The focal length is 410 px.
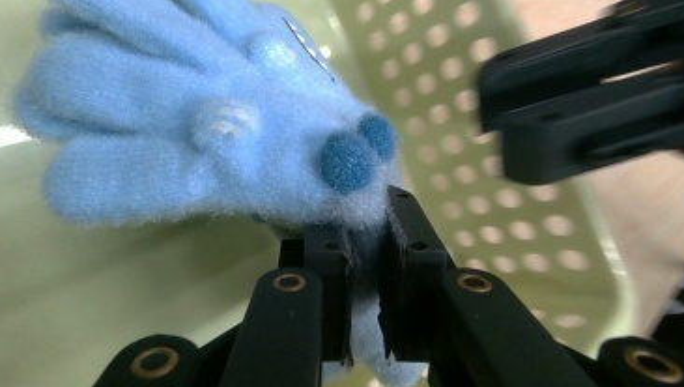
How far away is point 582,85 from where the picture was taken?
127 millimetres

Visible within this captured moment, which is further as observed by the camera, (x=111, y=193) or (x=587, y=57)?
(x=587, y=57)

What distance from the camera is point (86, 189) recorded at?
0.078 metres

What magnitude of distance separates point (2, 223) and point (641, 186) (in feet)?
1.378

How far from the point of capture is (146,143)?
0.268 ft

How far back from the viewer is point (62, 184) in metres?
0.077

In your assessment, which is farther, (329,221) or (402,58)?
(402,58)

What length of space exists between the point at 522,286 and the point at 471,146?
0.220 ft

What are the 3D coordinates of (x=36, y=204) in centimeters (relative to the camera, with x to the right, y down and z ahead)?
(-10.7, 0.4, 13.5)

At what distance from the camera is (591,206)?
155 mm

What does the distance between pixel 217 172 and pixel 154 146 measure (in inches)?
0.56

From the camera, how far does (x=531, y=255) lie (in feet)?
0.580

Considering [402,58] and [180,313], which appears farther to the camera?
[402,58]

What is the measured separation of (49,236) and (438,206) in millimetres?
166

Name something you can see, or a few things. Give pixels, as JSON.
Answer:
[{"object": "blue monster-face glove", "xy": [206, 128]}]

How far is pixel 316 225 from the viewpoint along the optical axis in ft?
0.291

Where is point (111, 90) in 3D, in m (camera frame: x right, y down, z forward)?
(-0.047, -0.021, 0.080)

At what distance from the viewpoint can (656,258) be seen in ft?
1.093
